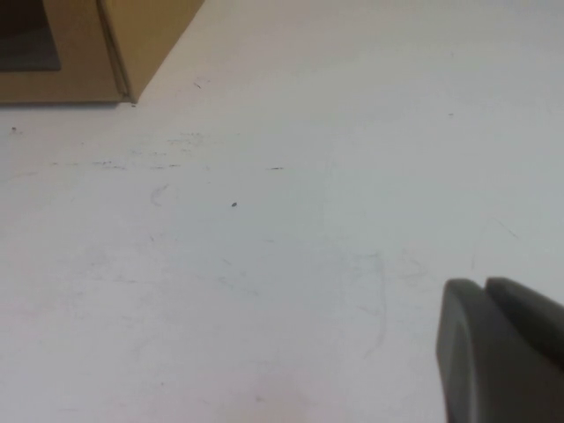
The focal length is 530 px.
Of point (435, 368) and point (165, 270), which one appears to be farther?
point (165, 270)

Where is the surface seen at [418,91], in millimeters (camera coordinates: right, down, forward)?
(122, -108, 456)

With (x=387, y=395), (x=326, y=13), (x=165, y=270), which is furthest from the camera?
(x=326, y=13)

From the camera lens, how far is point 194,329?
0.279m

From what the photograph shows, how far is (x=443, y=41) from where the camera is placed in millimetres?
528

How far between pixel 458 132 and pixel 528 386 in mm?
355

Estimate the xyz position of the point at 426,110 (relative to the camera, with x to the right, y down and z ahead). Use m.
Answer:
(0.122, -0.086, 0.431)

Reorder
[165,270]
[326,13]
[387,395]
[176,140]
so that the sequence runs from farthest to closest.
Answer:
[326,13] > [176,140] > [165,270] > [387,395]

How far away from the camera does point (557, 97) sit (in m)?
0.430

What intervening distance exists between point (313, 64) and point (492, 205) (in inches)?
9.66

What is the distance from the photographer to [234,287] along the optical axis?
299mm

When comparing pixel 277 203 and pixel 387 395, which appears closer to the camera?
pixel 387 395

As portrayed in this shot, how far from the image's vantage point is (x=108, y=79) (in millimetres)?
467

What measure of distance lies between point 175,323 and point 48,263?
10.0cm

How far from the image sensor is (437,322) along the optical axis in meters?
0.271

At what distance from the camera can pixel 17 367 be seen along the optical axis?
0.270 meters

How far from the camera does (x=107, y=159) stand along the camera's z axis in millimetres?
413

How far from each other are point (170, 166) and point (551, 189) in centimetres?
26.1

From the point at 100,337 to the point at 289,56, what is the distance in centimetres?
35.1

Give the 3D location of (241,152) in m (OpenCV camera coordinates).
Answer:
(-0.025, -0.049, 0.404)

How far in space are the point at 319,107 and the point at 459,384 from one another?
36.8 cm

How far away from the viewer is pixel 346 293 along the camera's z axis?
290 mm

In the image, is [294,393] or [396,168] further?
[396,168]
